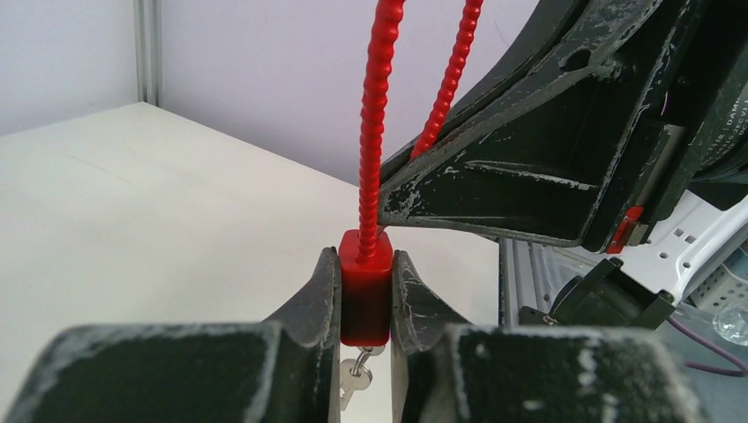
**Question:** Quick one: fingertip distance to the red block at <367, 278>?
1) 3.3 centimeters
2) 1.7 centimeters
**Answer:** 1

